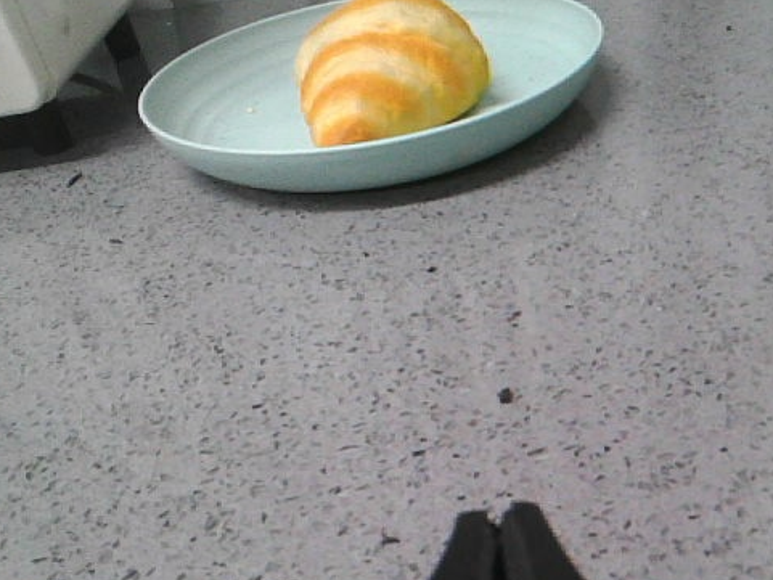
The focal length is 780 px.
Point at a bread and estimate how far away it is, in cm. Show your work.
Position in the image: (391, 65)
Endpoints: (298, 79), (483, 44)
Size in the image = √((483 - 298)² + (79 - 44)²) = 188 px
Actual size ≈ 8.0 cm
Distance = focal length · actual size / size in the image = 780 · 8.0 / 188 = 33.2 cm
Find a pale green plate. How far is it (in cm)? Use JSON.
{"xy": [225, 121], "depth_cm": 37.4}
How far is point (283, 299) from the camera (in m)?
0.252
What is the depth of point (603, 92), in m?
0.359
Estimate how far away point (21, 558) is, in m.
0.179
